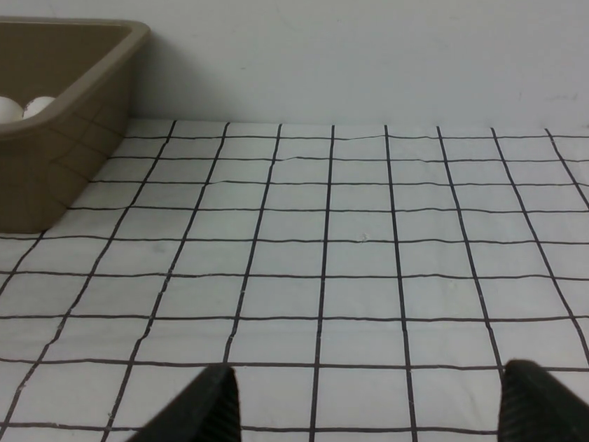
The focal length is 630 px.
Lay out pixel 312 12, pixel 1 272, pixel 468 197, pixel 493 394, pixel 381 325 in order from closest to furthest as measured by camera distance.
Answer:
pixel 493 394 → pixel 381 325 → pixel 1 272 → pixel 468 197 → pixel 312 12

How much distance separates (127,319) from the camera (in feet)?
1.235

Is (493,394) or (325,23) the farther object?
(325,23)

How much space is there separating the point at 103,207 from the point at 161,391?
0.198m

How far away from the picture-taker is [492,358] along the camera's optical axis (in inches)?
13.14

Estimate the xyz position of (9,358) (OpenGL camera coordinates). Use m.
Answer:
(-0.152, -0.074, -0.354)

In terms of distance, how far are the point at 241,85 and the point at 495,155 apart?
234 millimetres

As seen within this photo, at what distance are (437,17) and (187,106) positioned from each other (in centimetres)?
24.0

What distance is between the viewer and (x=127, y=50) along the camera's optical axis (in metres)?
0.500

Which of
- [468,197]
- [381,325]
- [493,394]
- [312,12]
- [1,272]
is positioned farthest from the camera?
[312,12]

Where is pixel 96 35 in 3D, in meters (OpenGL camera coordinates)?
(-0.162, 0.153, -0.552)

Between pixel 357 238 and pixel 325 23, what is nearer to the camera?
pixel 357 238

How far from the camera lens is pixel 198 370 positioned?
1.110ft

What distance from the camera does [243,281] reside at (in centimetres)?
40.2

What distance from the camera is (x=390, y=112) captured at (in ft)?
1.909

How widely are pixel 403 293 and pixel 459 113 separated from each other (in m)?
0.252

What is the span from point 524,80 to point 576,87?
0.047 meters

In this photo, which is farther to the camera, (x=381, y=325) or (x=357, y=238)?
(x=357, y=238)

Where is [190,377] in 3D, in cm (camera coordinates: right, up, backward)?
(-5.4, -8.2, -33.5)

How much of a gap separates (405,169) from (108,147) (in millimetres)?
245

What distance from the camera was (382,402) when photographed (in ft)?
1.026

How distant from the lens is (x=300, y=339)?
355 millimetres

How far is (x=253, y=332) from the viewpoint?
1.186 ft
